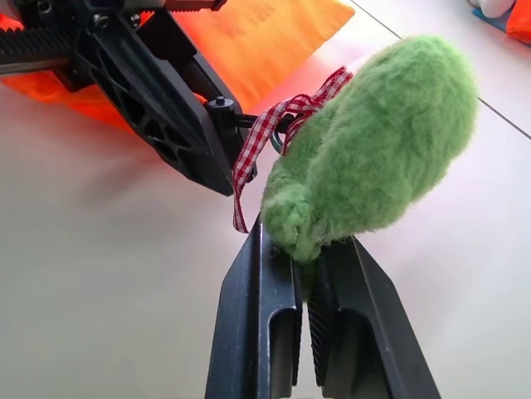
Sweeping a vertical line from the image's left edge toward its right, would it reach the green felt charm before the orange pouch?
no
Suppose two copies of the green felt charm slid sideways at the same speed in opposite directions. Which way, right or left, is the one that exits the photo first going?
right
Is `depth(the green felt charm) - depth(the orange pouch)` positive or negative?
negative
